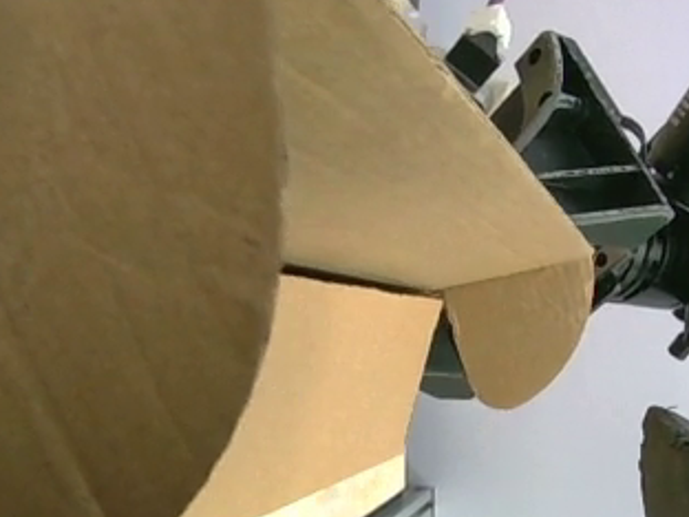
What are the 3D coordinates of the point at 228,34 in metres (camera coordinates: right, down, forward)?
(-0.008, -0.016, 0.065)

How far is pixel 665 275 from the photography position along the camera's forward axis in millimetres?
407

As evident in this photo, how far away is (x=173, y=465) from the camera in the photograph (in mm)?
73

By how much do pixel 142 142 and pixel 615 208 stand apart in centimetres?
27.3

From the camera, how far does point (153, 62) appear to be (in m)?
0.067

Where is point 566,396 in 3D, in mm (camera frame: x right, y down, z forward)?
(221, 137, 837)

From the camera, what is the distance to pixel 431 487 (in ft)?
2.929

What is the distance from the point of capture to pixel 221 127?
0.066 m

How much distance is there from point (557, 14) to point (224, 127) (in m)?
0.840

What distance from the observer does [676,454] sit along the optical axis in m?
0.123

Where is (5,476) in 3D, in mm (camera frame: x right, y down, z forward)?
(-30, 20, 78)

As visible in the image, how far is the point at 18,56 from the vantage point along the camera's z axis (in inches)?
2.77

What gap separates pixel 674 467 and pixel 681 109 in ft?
1.040

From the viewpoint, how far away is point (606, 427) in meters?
0.822

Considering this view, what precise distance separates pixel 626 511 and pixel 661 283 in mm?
486

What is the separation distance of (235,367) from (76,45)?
1.09 inches

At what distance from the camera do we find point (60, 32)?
0.225 feet

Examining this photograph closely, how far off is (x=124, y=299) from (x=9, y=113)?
0.017 metres
